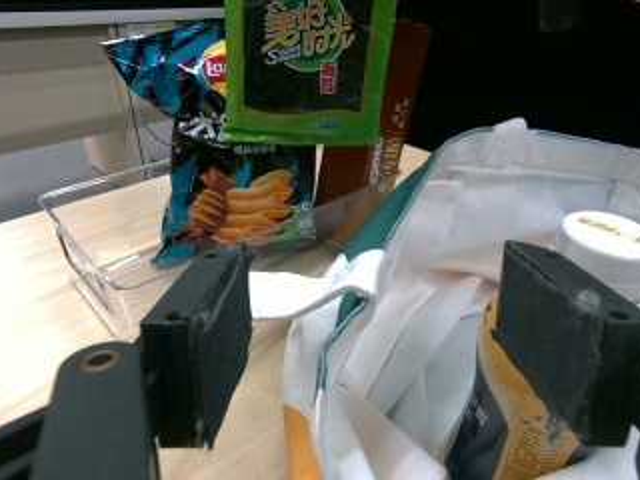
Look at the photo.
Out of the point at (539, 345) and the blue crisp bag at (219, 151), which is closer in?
The point at (539, 345)
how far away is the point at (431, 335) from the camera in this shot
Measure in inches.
Approx. 12.1in
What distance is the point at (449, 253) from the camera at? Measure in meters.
Approx. 0.321m
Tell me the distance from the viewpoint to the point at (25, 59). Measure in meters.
Approx. 1.313m
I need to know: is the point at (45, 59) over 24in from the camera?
Yes
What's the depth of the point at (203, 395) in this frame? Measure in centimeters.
Approx. 7.2cm
